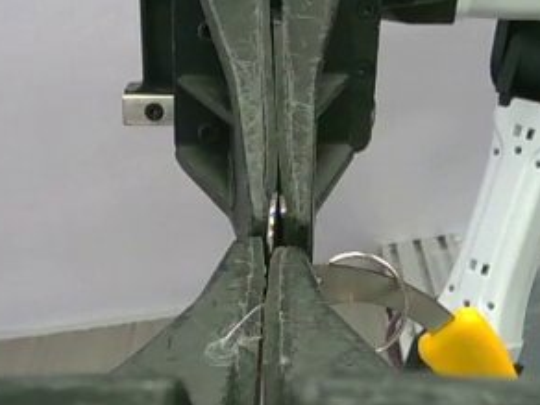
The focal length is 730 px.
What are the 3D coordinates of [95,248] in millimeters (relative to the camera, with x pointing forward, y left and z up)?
(887, 213, -56)

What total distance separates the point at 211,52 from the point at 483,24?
603mm

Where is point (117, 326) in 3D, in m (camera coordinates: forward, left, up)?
(0.879, 0.184, -0.149)

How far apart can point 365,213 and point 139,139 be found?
0.278 meters

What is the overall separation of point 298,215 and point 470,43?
0.652m

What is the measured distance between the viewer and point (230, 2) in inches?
6.76

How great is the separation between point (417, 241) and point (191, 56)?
720mm

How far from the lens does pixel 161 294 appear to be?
92.8 centimetres

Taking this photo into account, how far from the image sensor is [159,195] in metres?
0.845

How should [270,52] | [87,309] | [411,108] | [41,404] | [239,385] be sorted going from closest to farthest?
[41,404]
[239,385]
[270,52]
[411,108]
[87,309]

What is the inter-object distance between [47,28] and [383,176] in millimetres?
402

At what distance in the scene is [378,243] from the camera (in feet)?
2.920

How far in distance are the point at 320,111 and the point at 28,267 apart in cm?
78.2

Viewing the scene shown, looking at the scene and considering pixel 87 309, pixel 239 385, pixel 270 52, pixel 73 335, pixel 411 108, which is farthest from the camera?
pixel 87 309

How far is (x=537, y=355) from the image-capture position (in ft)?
2.356

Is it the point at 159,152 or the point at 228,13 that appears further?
the point at 159,152

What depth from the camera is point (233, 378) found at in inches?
3.18

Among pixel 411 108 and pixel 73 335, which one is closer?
pixel 411 108

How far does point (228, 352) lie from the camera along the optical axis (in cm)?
8.9

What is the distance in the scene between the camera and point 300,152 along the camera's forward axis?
0.159m

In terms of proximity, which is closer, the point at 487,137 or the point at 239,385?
the point at 239,385

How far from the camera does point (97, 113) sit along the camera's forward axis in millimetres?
785

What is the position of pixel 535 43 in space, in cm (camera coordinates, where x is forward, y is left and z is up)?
(50.6, -18.7, 11.2)
